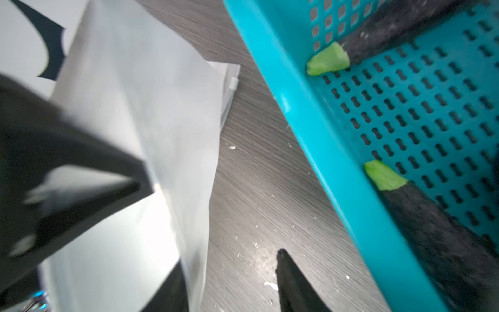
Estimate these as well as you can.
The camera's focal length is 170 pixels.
> Where do I need to move, side to side and up and down, to be pointing at the eggplant @ 401,18?
Right by 108 millimeters and up by 114 millimeters
> Along the approach direction, how far must the gripper still advance to reach the teal basket @ 406,109?
Approximately 78 millimeters
> Would lining up on the teal basket @ 406,109 mean heading right?
Yep
> In the approach direction, what's the distance between the fingertips and the eggplant @ 401,18?
Approximately 84 millimeters
